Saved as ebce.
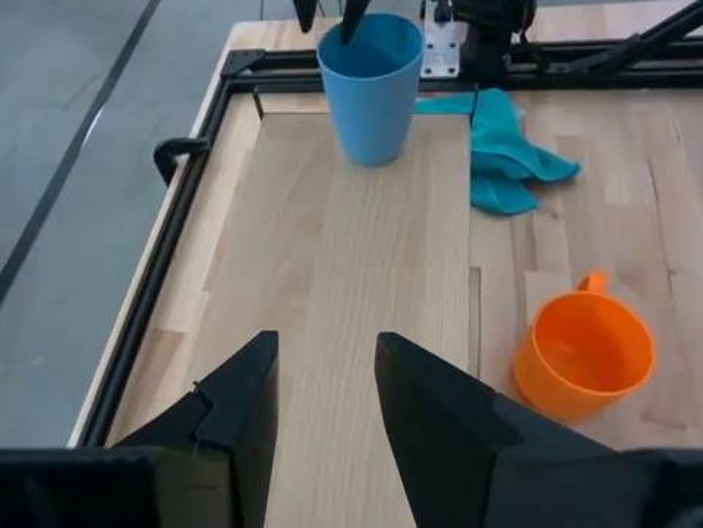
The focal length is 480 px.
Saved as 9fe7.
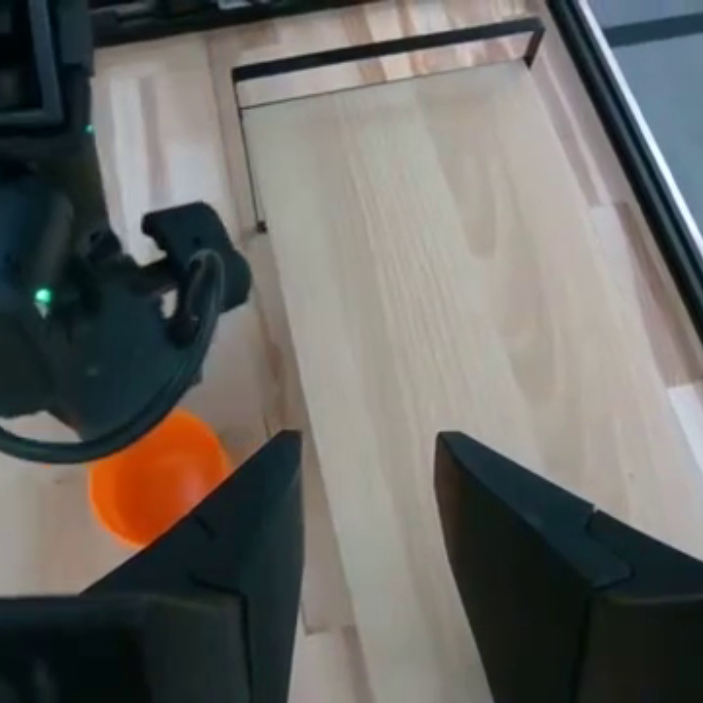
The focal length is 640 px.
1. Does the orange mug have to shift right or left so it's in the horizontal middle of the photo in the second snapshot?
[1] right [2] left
[1]
